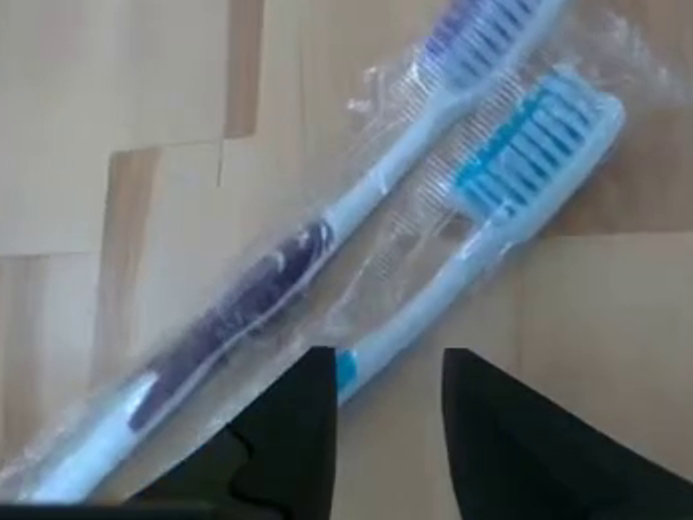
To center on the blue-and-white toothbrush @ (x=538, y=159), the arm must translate right.
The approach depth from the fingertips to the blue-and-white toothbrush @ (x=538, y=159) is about 17 mm.
